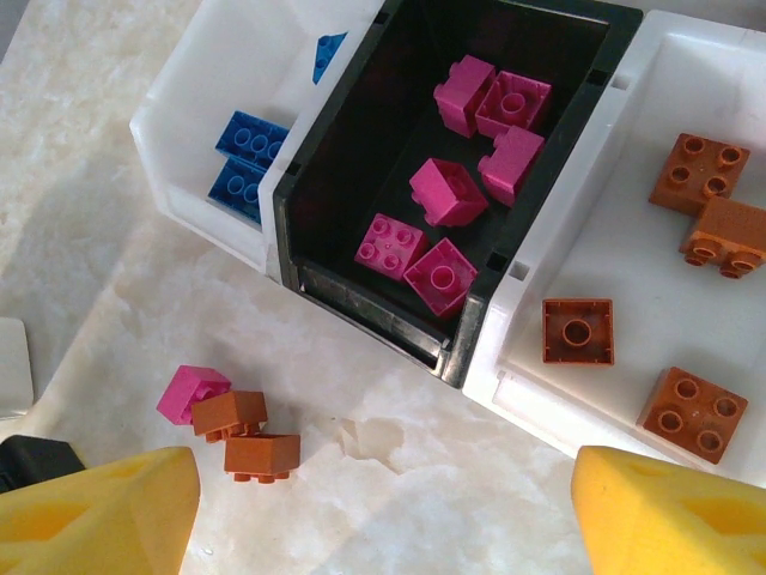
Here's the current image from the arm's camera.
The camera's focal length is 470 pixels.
If the gripper and the pink brick at (193, 393) were listed in the camera's left-to-right order, would the pink brick at (193, 393) come last? Answer: No
Would the pink brick at (193, 393) be on the left or right hand side of a person facing the camera head-on? Answer: Right
